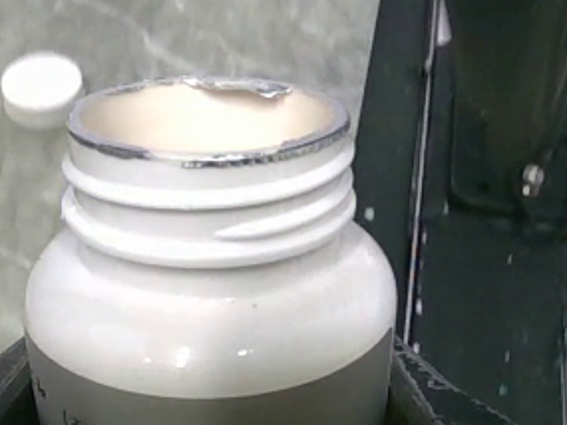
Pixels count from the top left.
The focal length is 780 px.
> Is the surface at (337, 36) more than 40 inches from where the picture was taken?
nope
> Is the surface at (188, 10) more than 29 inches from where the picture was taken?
nope
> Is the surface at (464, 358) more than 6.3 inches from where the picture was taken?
yep
